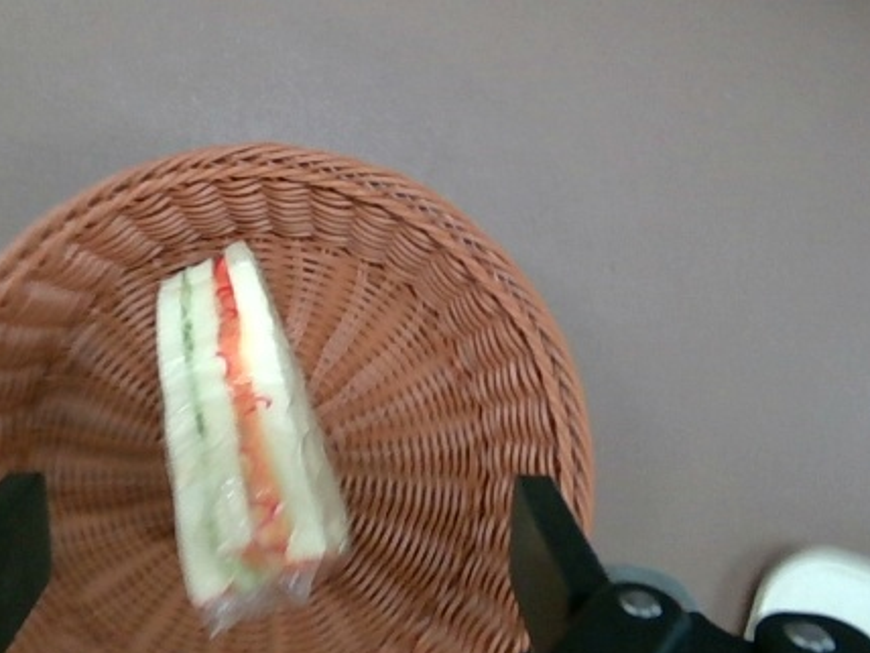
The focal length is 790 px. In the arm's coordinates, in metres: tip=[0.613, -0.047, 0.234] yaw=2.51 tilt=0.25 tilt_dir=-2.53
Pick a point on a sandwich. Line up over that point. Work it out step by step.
Sandwich: pixel (242, 432)
Where the gripper would land: (282, 399)
Offset right in the picture ~ -0.015 m
Offset up in the picture ~ -0.011 m
Picture right, in the arm's axes = (cos(yaw), sin(yaw)) = (cos(2.51), sin(2.51)) = (-0.807, 0.590)
Picture up, in the arm's axes = (-sin(yaw), cos(yaw)) = (-0.590, -0.807)
Move = offset right * picture right + offset up * picture up = -0.015 * (-0.807, 0.590) + (-0.011) * (-0.590, -0.807) = (0.019, 0.000) m
New position = tip + move = (0.613, -0.047) + (0.019, 0.000) = (0.632, -0.047) m
Distance to move = sqrt(0.019**2 + 0.000**2) = 0.019 m
Lined up before moving (within 0.02 m)? 0.019 < 0.02, so yes
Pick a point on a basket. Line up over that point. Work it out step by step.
Basket: pixel (462, 328)
Where the gripper would land: (282, 399)
Offset right in the picture ~ 0.086 m
Offset up in the picture ~ 0.021 m
Picture right, in the arm's axes = (cos(yaw), sin(yaw)) = (cos(2.51), sin(2.51)) = (-0.807, 0.590)
Picture up, in the arm's axes = (-sin(yaw), cos(yaw)) = (-0.590, -0.807)
Move = offset right * picture right + offset up * picture up = 0.086 * (-0.807, 0.590) + 0.021 * (-0.590, -0.807) = (-0.082, 0.034) m
New position = tip + move = (0.613, -0.047) + (-0.082, 0.034) = (0.531, -0.013) m
Distance to move = sqrt((-0.082)**2 + 0.034**2) = 0.089 m
Lined up before moving (within 0.02 m)? 0.089 >= 0.02, so no
